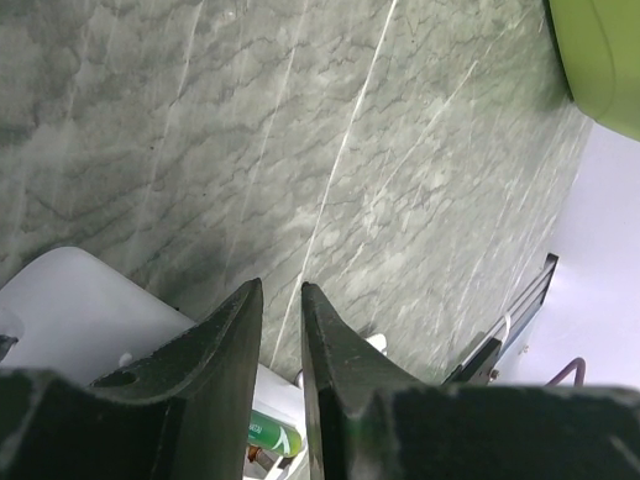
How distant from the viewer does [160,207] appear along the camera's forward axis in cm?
12.0

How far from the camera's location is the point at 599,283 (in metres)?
0.611

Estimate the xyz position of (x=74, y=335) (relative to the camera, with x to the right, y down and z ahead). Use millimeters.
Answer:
(-52, 20, 100)

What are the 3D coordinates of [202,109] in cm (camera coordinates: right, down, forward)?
(-2.9, -3.3, 11.9)

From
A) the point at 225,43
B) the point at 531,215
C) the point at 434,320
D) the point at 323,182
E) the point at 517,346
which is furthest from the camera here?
the point at 517,346

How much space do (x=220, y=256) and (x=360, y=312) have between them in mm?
108

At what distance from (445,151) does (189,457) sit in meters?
0.212

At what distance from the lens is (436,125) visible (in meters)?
0.225

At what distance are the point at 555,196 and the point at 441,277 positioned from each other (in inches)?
10.10

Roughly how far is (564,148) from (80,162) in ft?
1.463

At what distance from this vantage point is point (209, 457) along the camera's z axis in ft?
0.228

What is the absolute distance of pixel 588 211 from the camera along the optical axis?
0.578 metres

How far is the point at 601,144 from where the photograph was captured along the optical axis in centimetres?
53.6

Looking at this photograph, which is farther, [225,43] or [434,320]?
[434,320]

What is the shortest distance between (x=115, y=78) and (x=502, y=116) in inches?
9.62

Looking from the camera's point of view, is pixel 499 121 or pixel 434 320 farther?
pixel 434 320

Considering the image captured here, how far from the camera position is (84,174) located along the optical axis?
10.1cm

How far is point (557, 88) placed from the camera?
358 mm

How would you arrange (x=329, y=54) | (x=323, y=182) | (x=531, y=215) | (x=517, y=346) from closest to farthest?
(x=329, y=54), (x=323, y=182), (x=531, y=215), (x=517, y=346)

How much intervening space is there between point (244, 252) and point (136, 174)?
1.92 inches

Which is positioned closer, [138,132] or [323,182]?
[138,132]

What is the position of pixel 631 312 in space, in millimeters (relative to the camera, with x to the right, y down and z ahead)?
(376, 88, 598)

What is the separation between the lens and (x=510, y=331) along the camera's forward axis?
0.561 metres
